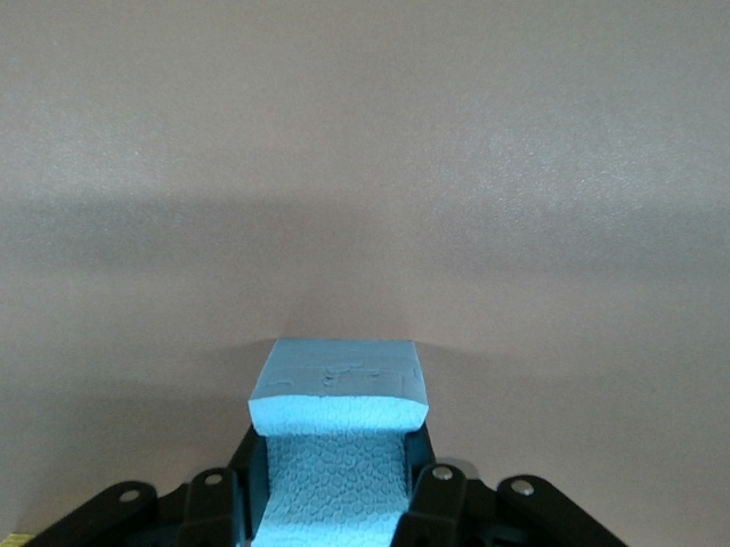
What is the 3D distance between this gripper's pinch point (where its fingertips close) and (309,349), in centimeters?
3.5

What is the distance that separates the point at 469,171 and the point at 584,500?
0.544ft

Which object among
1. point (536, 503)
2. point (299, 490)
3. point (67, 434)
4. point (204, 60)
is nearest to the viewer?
point (536, 503)

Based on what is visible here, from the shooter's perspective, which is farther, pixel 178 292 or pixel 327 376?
pixel 178 292

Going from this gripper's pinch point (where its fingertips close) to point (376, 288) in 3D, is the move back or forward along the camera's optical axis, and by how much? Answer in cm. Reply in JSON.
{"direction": "forward", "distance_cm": 2.7}

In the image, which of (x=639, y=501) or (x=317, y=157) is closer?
(x=317, y=157)

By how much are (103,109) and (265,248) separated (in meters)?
0.09

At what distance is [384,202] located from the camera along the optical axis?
0.607ft

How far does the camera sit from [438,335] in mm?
195

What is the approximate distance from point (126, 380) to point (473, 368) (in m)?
0.16

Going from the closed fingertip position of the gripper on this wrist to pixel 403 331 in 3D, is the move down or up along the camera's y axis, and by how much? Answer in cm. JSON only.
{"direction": "up", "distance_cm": 3.5}

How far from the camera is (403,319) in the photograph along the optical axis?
0.635ft

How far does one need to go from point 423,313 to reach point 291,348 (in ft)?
0.19

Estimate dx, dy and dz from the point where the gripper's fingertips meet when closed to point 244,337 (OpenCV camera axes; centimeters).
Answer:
(-4.3, -3.2, 3.0)

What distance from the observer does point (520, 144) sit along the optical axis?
0.598 feet

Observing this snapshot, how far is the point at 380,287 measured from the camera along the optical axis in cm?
19.1

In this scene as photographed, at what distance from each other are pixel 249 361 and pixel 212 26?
139 millimetres

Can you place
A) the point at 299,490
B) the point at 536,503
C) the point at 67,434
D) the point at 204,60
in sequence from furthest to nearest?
the point at 67,434 > the point at 204,60 > the point at 299,490 > the point at 536,503

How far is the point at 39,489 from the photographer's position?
204 millimetres

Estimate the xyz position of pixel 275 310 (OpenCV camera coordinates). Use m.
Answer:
(-0.040, 0.015, 0.192)

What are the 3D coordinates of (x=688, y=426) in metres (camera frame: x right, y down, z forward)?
(0.150, 0.071, 0.204)

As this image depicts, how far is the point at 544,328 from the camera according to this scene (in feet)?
0.64

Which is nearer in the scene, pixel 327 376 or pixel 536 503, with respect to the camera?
pixel 536 503

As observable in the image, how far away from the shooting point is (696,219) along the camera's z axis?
18.8 centimetres

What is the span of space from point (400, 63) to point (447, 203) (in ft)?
0.20

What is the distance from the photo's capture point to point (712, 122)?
0.18m

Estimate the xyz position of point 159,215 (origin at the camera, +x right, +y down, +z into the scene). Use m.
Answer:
(-0.088, -0.025, 0.185)
